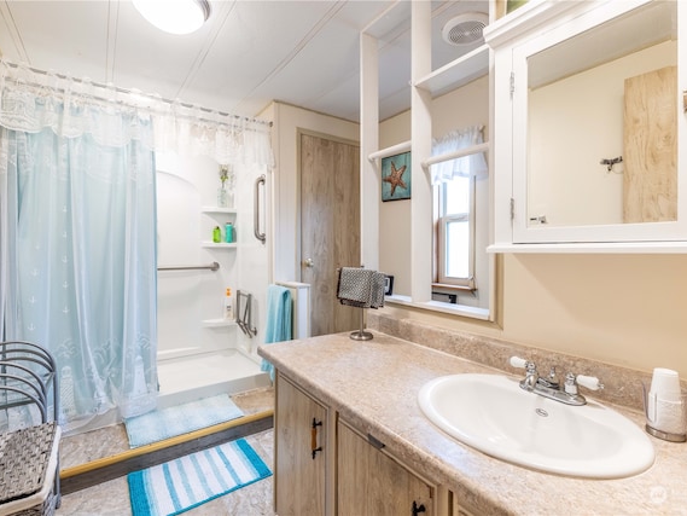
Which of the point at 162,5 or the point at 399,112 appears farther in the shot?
the point at 399,112

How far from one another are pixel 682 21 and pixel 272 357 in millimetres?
1404

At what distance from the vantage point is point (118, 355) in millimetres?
2138

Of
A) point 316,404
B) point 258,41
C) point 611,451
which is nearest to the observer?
point 611,451

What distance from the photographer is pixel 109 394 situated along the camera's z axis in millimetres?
2120

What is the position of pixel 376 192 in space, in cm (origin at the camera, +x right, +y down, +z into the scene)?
(16, -32, 163)

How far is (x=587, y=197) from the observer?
849 mm

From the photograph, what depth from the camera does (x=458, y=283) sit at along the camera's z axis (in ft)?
7.14

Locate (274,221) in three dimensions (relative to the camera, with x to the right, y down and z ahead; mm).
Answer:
(-512, -271, 2477)

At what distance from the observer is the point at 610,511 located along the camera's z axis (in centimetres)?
48

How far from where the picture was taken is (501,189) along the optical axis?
38.7 inches

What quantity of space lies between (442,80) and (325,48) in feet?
2.72

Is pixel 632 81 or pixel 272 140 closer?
pixel 632 81

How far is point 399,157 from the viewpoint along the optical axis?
8.21 feet

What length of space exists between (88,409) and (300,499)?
5.37ft

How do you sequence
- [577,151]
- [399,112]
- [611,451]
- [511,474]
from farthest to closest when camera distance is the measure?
[399,112] → [577,151] → [611,451] → [511,474]

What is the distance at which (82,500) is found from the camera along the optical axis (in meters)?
1.56

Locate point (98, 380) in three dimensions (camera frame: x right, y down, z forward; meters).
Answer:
(-1.50, 0.75, 2.05)

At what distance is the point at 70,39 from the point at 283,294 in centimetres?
180

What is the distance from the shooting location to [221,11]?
1518 mm

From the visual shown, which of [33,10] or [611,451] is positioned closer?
[611,451]

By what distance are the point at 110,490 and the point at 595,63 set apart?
101 inches

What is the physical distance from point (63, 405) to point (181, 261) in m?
1.47
